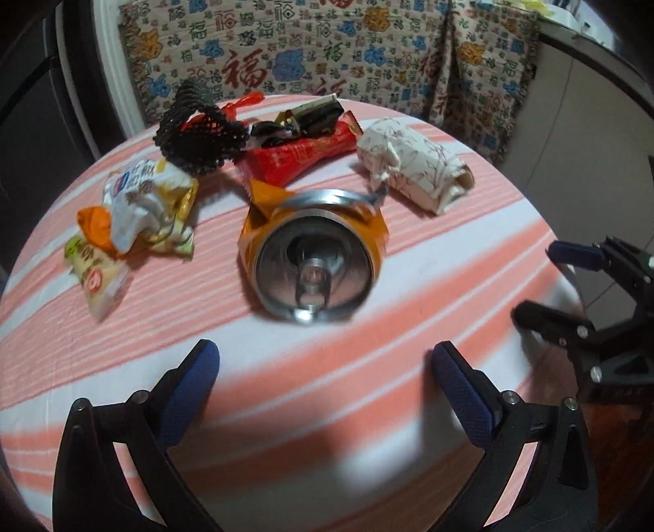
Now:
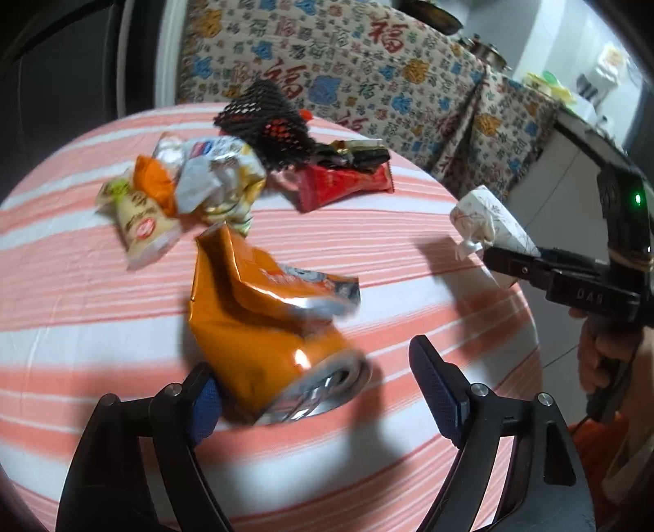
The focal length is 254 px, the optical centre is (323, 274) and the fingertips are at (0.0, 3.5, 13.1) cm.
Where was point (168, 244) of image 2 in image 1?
[121, 288]
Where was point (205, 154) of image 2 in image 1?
[122, 188]
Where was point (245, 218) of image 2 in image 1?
[183, 237]
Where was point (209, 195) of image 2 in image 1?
[142, 226]
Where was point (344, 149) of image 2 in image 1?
[288, 119]
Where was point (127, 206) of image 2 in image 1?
[79, 264]
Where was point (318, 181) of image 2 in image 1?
[263, 165]
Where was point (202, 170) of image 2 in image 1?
[123, 206]
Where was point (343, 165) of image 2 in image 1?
[291, 136]
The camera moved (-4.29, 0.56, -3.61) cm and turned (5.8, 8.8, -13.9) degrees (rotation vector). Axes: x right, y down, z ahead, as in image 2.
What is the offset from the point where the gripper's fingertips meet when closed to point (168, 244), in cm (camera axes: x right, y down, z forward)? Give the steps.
In image 1: (121, 288)
Lens distortion: too large to triangulate
Depth by eye ≈ 13.5 cm
Right of the camera ≈ -9.6 cm
Down from the camera ≈ -1.8 cm
Offset = (right, down, depth) - fingertips = (-9.6, -1.8, 13.5) - (0.0, 3.5, 13.1) = (-9.6, -5.3, 0.4) cm
Between the fingers? no
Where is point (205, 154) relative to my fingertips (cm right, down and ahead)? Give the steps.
In image 1: (122, 188)
Lens distortion: too large to triangulate
Depth by eye ≈ 12.5 cm
Right of the camera ≈ -6.9 cm
Down from the camera ≈ -7.0 cm
Offset = (right, down, depth) - fingertips = (-6.9, -7.0, 12.5) - (0.0, 3.5, 13.1) = (-6.9, -10.5, -0.6) cm
Between the fingers? no
